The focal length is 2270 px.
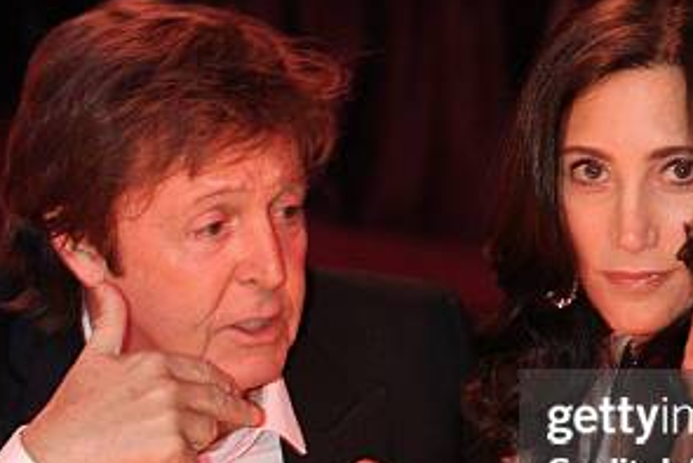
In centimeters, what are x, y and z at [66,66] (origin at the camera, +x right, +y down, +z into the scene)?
(-30, -18, 244)

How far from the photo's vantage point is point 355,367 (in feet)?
8.55

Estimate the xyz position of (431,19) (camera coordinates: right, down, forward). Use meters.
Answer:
(0.24, -0.61, 6.54)

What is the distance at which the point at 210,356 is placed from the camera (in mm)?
2403

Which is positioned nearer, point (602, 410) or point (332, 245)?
point (602, 410)

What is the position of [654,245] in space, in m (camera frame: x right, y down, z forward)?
(0.30, 0.01, 2.23)

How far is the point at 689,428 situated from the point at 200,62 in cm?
76

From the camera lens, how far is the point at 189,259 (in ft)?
7.81

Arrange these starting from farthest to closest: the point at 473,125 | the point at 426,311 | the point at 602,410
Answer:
1. the point at 473,125
2. the point at 426,311
3. the point at 602,410

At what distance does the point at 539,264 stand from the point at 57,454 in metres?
0.55

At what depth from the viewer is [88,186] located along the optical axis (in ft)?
7.92

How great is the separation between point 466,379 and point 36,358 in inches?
19.7

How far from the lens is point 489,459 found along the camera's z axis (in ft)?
8.01

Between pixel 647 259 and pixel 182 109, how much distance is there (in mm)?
515

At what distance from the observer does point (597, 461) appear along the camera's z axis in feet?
7.21

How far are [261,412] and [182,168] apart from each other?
269mm

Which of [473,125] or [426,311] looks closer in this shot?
[426,311]

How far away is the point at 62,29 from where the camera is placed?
8.14 feet

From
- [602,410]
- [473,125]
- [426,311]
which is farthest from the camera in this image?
[473,125]

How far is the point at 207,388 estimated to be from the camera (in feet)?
7.21

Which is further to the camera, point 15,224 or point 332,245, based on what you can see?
point 332,245

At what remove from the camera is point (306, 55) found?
8.21 feet

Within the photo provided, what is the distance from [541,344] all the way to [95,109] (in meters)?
0.53
